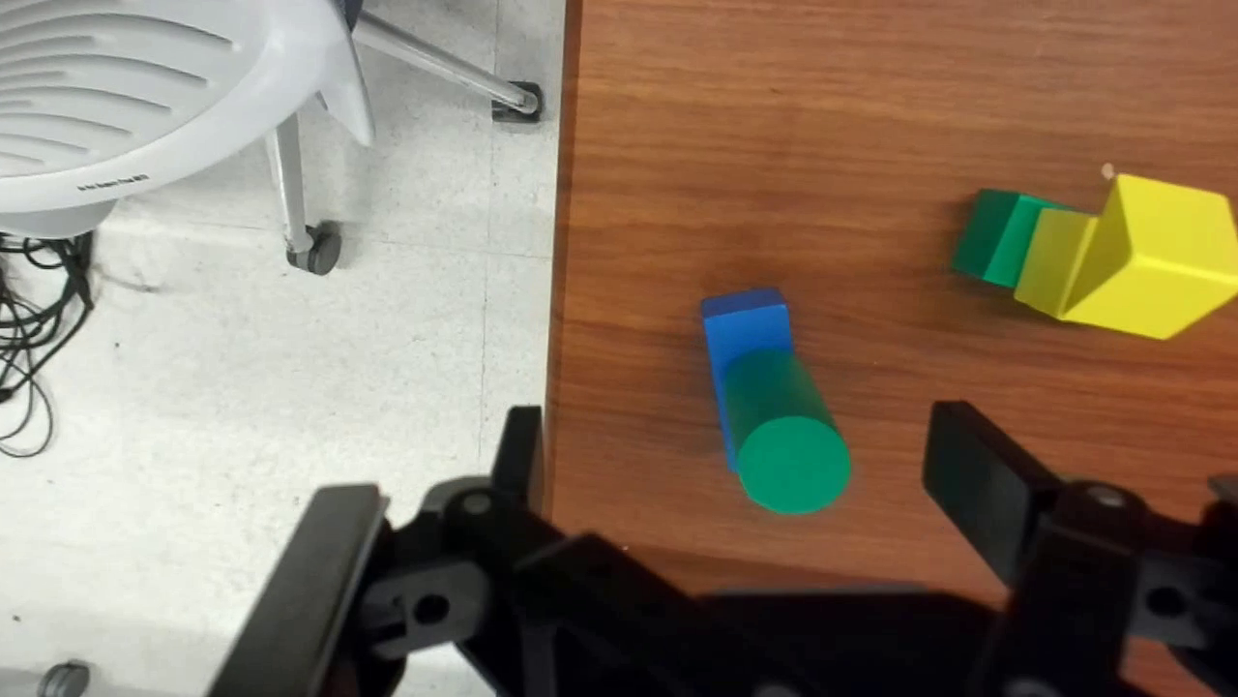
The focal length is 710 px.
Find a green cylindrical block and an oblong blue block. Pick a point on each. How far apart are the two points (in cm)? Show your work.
Green cylindrical block: pixel (788, 436), depth: about 18.2 cm
Oblong blue block: pixel (750, 329), depth: about 23.8 cm
Difference in the image plane: about 2.9 cm
Depth difference = 23.8 - 18.2 = 5.6 cm
Distance = sqrt(difference in the image plane^2 + depth difference^2) = sqrt(2.9^2 + 5.6^2) = 6.3 cm
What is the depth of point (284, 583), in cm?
9.4
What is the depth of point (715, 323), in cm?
24.0
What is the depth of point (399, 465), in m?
1.155
